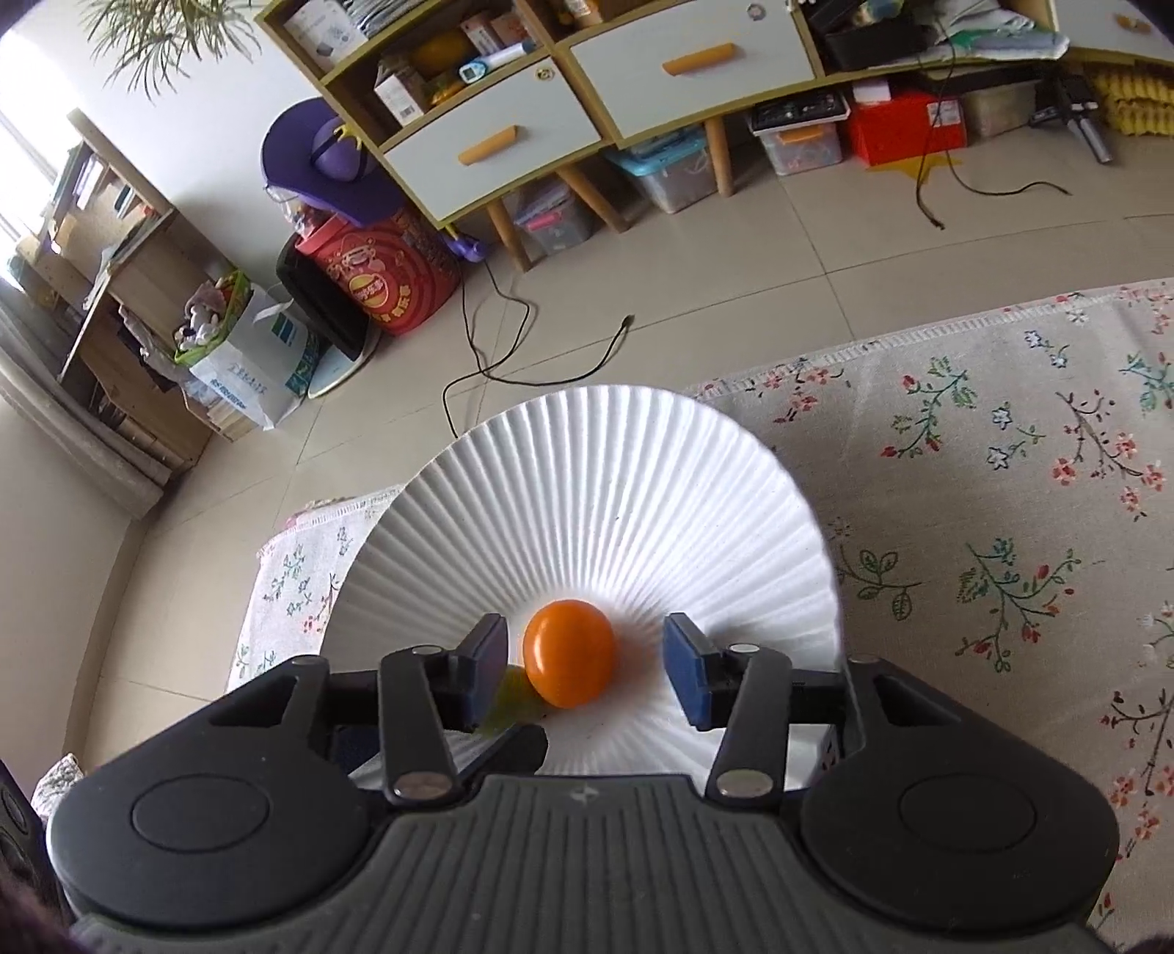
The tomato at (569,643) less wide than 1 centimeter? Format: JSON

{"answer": false}

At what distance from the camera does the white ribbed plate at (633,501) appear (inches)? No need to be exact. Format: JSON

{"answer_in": 8}

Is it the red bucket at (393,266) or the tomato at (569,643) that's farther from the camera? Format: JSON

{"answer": "red bucket"}

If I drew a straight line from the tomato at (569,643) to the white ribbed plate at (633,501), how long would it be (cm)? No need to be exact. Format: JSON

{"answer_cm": 6}

